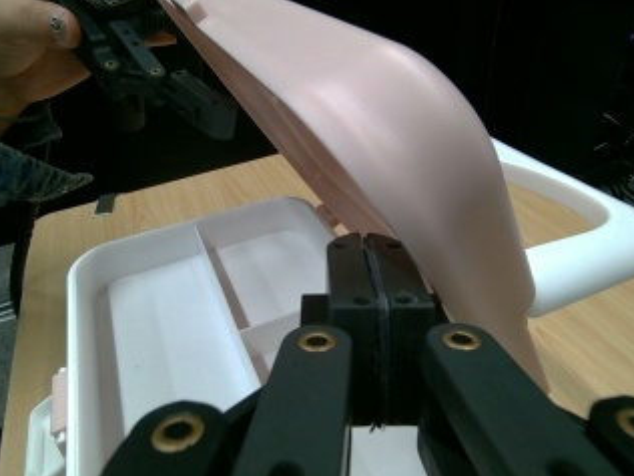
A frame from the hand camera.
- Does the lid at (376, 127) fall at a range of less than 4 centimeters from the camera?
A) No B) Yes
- A)
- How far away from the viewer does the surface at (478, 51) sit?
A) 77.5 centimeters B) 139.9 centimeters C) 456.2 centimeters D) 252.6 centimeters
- B)
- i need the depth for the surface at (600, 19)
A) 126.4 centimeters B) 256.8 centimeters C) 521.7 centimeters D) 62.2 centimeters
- A)
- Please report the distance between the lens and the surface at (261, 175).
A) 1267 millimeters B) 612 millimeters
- B)
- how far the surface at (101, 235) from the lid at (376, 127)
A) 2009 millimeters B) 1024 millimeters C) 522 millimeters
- C)
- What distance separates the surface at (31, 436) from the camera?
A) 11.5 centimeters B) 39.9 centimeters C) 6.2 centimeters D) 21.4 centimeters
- D)
